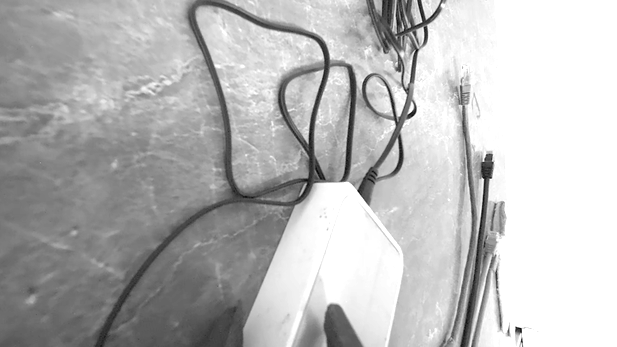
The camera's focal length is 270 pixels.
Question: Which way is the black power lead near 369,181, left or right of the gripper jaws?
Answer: right

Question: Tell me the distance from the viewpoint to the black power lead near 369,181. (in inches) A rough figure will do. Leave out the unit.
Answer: 6

